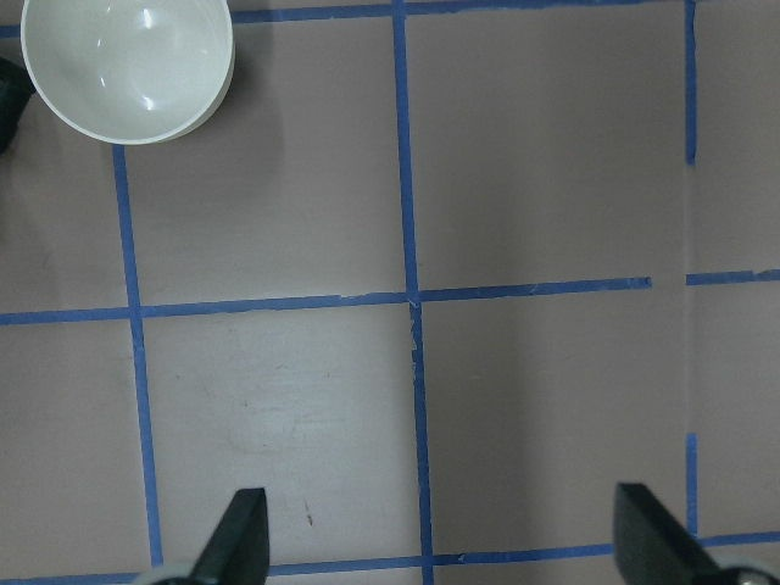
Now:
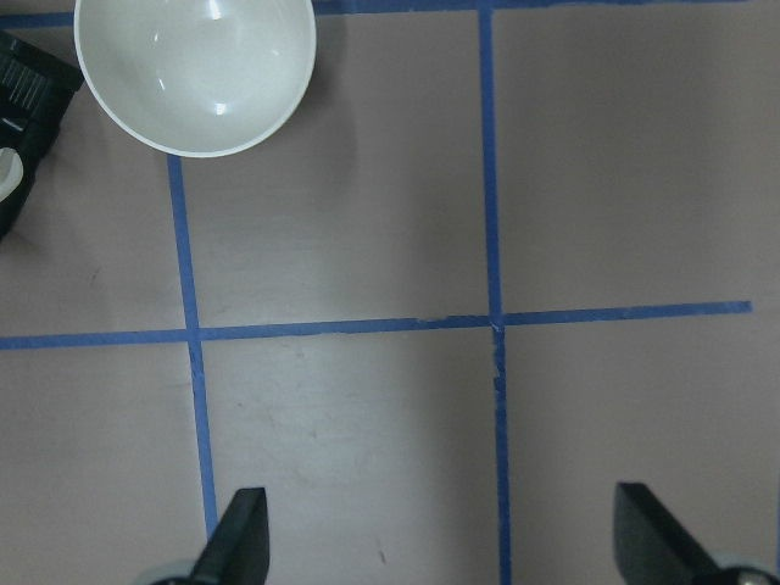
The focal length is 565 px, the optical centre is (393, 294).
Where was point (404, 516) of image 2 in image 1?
[331, 482]
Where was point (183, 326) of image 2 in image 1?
[125, 304]
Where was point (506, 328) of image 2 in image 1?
[422, 304]
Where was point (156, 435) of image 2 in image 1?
[101, 406]
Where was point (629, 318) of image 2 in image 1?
[536, 294]
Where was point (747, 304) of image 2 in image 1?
[647, 280]
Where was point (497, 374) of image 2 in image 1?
[415, 347]
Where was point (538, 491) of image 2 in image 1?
[457, 458]
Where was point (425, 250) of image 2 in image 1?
[346, 232]
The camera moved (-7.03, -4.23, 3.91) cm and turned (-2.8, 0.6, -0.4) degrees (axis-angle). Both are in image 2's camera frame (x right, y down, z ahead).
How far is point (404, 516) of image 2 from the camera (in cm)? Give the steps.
Match in image 1: (331, 482)
Lens distortion: small
With the camera's turn undone = (331, 482) rotated by (2.8, -0.6, 0.4) degrees = (325, 452)
Shift in x = 325 − 404 = -79 px
Pixels from centre = 325 − 393 = -68 px
Depth = (focal length × move right − pixels from centre × move ahead) / shift = (565 × (-7.03) − (-68) × 3.91) / (-79) = (-3971.95 − (-265.88)) / (-79) = -3706.07 / (-79) = 46.9 cm
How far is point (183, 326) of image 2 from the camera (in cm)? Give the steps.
Match in image 1: (125, 304)
Lens distortion: small
With the camera's turn undone = (125, 304) rotated by (2.8, -0.6, 0.4) degrees = (118, 274)
Shift in x = 118 − 183 = -65 px
Pixels from centre = 118 − 393 = -275 px
Depth = (focal length × move right − pixels from centre × move ahead) / shift = (565 × (-7.03) − (-275) × 3.91) / (-65) = (-3971.95 − (-1075.25)) / (-65) = -2896.7 / (-65) = 44.6 cm
